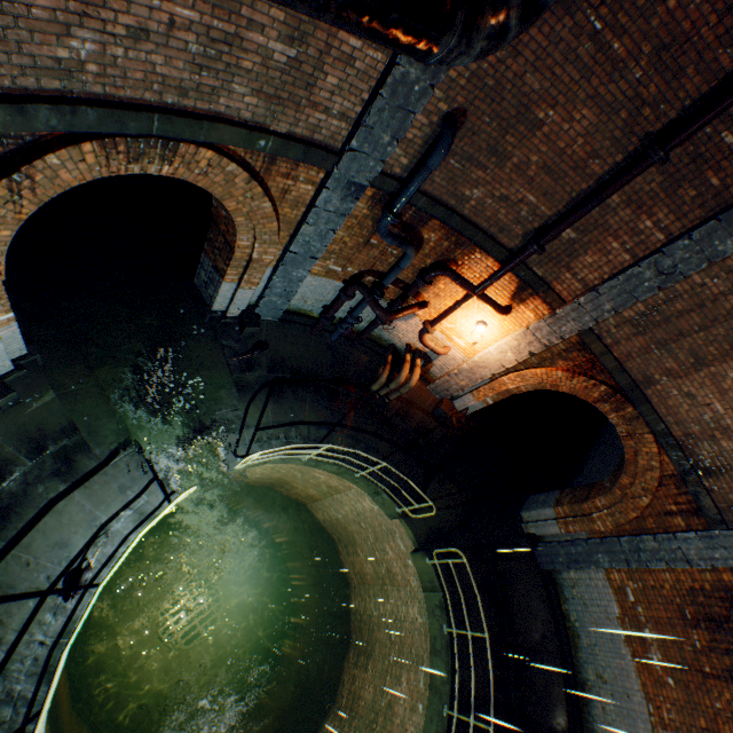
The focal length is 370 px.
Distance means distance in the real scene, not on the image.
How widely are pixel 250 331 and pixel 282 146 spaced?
14.4 feet

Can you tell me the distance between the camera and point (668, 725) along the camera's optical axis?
741cm

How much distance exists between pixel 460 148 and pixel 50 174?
5.31 metres

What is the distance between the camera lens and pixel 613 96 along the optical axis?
507 cm

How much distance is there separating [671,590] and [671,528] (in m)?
1.32

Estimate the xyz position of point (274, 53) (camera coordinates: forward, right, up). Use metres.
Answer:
(4.01, -1.01, 3.43)

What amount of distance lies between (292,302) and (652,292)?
734 centimetres

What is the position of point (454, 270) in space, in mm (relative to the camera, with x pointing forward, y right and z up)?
(7555, 1806, 1971)

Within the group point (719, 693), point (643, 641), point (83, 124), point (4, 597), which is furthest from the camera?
point (643, 641)

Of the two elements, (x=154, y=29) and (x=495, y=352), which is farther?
(x=495, y=352)

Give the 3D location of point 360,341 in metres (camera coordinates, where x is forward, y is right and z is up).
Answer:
(9.85, -0.17, 0.66)

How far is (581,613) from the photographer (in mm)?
9352

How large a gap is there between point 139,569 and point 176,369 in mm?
11438

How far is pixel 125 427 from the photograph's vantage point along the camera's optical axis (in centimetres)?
688

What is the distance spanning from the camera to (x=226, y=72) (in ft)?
13.1

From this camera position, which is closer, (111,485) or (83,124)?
(83,124)

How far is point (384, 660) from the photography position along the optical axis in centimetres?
1038

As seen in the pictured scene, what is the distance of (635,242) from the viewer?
651cm

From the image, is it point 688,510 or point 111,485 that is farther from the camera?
point 688,510

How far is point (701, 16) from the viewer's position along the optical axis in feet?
14.2

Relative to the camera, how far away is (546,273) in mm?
7438

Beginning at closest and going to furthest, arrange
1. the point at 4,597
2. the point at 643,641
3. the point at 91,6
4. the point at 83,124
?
the point at 91,6 < the point at 83,124 < the point at 4,597 < the point at 643,641

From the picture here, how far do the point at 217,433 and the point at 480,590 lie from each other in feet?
25.3
